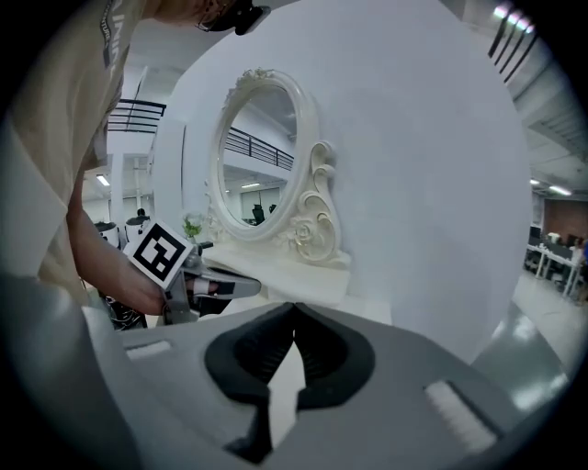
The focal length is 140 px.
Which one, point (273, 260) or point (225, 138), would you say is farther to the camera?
point (225, 138)

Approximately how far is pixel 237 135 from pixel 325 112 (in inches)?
17.68

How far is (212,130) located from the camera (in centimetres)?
54.3

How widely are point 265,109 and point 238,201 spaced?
0.410 meters

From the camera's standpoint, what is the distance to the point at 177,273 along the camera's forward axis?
13.6cm

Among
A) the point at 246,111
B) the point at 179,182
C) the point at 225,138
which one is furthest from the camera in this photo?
the point at 179,182

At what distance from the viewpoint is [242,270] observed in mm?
383

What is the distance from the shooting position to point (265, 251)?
1.583ft

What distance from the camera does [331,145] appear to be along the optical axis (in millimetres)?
307

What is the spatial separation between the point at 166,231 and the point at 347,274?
371 millimetres

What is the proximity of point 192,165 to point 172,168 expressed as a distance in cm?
31.3

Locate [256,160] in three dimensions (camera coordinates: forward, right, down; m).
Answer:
(0.519, -0.153, -0.301)

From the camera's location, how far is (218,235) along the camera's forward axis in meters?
0.642

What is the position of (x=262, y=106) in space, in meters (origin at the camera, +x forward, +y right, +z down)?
(0.446, -0.132, -0.525)

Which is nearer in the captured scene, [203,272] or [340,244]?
[203,272]

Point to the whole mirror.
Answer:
[261, 155]

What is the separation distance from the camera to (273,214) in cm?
42.0

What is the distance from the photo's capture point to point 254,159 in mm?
526
